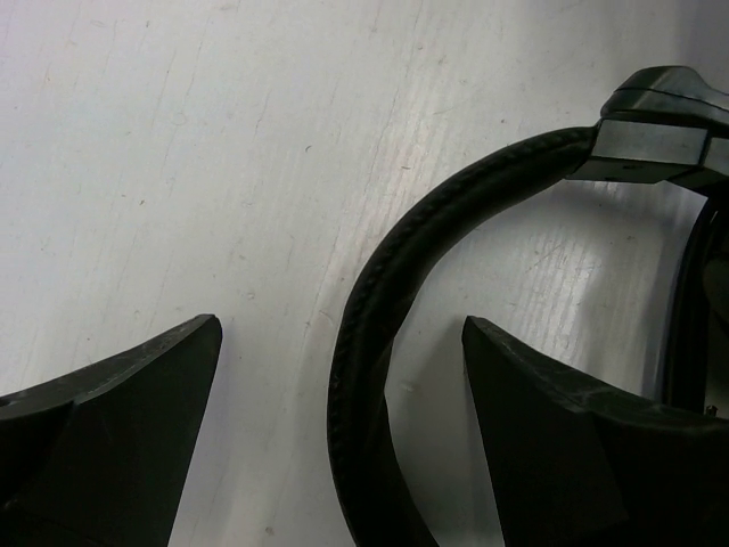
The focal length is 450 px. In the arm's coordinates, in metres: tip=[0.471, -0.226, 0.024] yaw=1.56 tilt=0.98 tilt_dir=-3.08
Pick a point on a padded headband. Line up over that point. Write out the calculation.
Padded headband: pixel (383, 285)
Where the gripper would land: (342, 327)
Error right in the image ≈ 0.016 m
Error up in the image ≈ 0.012 m
Image right, in the arm's axes = (cos(yaw), sin(yaw)) = (cos(1.56), sin(1.56)) = (0.011, 1.000)
Image up, in the arm's axes = (-sin(yaw), cos(yaw)) = (-1.000, 0.011)
Move = error right * image right + error up * image up = 0.016 * (0.011, 1.000) + 0.012 * (-1.000, 0.011) = (-0.012, 0.016) m
Target = tip + move = (0.471, -0.226) + (-0.012, 0.016) = (0.459, -0.210) m
Distance to move = sqrt((-0.012)^2 + 0.016^2) = 0.02000 m
Already lined up (within 0.02 m)? 0.02000 >= 0.02, so no
